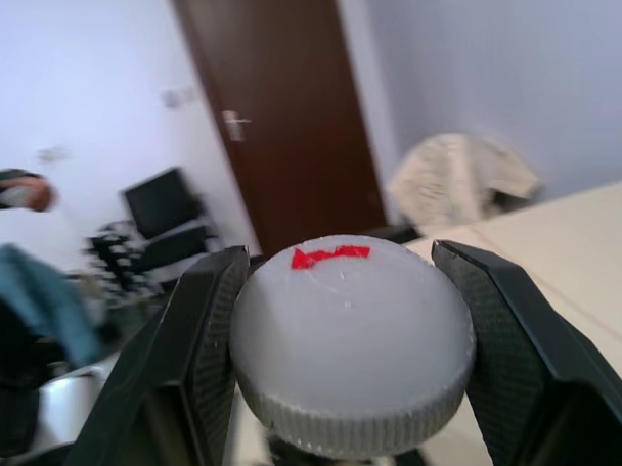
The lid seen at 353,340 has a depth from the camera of 7.4 cm.
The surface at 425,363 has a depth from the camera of 7.1 cm.
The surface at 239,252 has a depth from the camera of 9.3 cm.
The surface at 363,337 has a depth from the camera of 7.4 cm.
